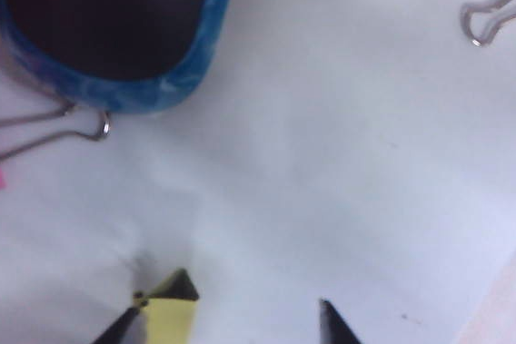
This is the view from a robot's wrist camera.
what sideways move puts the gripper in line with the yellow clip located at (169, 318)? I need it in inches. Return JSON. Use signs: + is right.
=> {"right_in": -0.7}
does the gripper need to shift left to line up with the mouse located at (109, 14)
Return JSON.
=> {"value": true}
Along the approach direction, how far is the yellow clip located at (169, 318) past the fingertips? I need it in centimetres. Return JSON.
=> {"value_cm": 0.9}
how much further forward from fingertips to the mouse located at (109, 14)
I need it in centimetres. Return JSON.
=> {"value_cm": 3.0}
